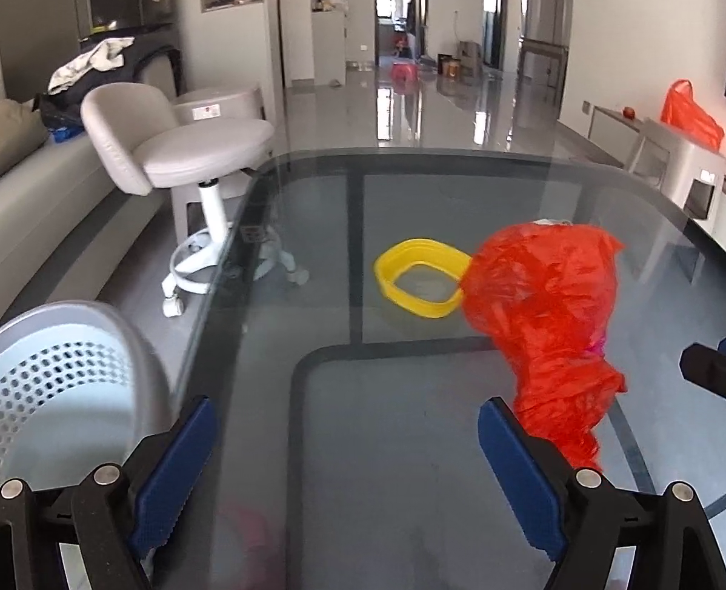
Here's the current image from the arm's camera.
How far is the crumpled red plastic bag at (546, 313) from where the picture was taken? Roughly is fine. 0.17 m
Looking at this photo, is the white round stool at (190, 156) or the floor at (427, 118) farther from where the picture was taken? the floor
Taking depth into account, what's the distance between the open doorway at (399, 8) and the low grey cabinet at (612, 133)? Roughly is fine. 4.54 m
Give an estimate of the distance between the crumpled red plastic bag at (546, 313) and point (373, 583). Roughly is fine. 0.16 m
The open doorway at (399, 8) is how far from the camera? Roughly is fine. 4.31 m
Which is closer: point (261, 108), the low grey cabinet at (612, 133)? point (261, 108)
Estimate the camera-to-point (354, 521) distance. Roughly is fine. 0.16 m
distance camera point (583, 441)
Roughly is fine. 0.16 m
